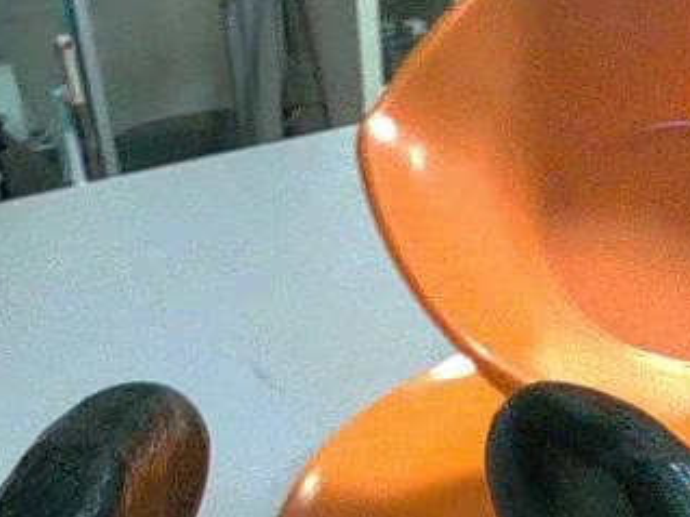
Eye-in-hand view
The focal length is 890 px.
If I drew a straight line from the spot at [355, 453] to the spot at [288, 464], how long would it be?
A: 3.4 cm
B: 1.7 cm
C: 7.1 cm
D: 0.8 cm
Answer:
A
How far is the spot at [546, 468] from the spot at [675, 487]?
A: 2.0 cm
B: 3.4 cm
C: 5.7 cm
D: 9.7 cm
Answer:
A
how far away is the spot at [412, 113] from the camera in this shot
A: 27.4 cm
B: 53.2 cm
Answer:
A
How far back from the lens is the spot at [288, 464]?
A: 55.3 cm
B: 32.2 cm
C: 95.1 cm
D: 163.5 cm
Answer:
B
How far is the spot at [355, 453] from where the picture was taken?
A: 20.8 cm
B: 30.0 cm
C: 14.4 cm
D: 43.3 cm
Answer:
B
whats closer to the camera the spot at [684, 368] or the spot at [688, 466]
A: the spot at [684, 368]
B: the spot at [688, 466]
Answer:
B
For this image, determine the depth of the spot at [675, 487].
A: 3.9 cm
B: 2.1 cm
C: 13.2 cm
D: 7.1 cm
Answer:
D
